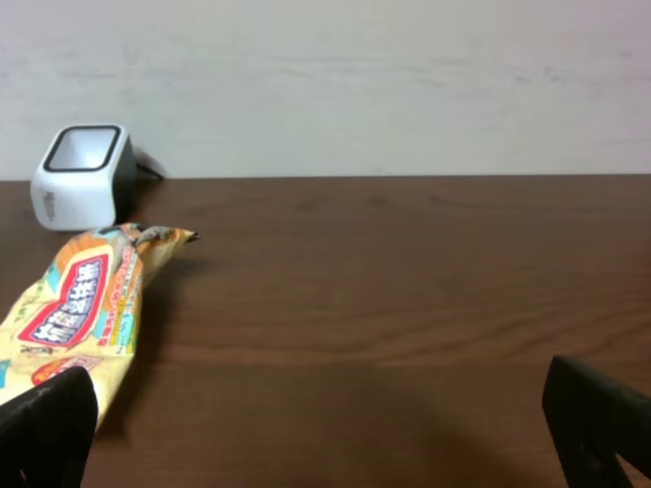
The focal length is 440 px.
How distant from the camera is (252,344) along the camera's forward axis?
1.095ft

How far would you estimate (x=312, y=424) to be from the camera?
0.904ft

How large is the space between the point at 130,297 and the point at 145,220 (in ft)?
0.717

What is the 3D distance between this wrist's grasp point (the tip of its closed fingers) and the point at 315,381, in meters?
0.219

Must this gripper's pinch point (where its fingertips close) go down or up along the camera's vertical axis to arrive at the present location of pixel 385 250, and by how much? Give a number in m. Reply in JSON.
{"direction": "up", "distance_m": 0.028}

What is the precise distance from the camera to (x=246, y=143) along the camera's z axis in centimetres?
58.1

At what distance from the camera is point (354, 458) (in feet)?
0.842

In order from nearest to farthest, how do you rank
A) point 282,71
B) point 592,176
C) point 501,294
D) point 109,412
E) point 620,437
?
point 620,437 < point 109,412 < point 501,294 < point 282,71 < point 592,176

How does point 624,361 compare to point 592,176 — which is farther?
point 592,176

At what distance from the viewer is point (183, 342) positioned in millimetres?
335

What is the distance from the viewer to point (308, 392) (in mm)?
297

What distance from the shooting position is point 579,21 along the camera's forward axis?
1.712ft

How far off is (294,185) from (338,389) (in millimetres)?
344

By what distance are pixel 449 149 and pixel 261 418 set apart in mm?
450

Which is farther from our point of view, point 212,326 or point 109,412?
point 212,326

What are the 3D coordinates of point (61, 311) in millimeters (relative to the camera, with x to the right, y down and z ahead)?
(-191, 49, 311)

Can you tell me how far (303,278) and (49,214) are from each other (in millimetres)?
288

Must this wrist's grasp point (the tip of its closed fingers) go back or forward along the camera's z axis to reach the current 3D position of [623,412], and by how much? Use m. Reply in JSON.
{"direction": "back", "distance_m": 0.021}

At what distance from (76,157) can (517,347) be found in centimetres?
48.0

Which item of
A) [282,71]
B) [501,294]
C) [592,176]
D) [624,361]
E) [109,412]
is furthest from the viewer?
[592,176]

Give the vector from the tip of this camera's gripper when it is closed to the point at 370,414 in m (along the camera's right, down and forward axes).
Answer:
(0.032, 0.075, 0.189)

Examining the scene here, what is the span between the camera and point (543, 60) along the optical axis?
1.782ft

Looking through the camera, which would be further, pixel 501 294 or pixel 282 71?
pixel 282 71

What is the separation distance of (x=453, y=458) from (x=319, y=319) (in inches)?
5.70

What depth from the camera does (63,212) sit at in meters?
0.460

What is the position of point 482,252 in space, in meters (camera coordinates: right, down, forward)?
(0.158, 0.009, 0.451)

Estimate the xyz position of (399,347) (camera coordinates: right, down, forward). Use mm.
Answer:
(55, 78, 334)
